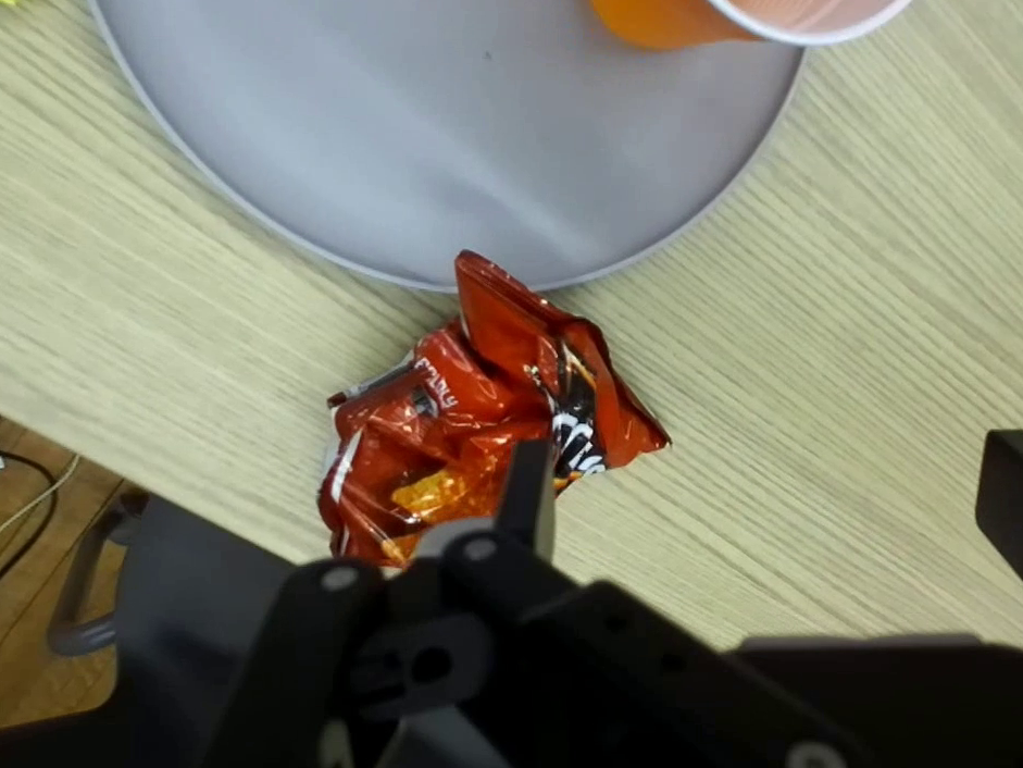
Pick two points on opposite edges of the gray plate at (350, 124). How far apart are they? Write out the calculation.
True size: about 22.1 cm
Edges: (174, 143), (761, 143)
Size in pixels = 761 - 174 = 587 px
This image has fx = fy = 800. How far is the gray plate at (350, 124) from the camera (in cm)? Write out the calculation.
Distance from the camera = focal length * true size / size in pixels = 800 * 22.1 / 587 = 30.1 cm
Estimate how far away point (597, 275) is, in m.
0.32
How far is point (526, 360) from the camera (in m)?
0.28
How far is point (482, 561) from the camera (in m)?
0.11
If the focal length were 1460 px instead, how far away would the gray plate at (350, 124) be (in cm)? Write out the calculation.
Distance from the camera = focal length * true size / size in pixels = 1460 * 22.1 / 587 = 55.0 cm
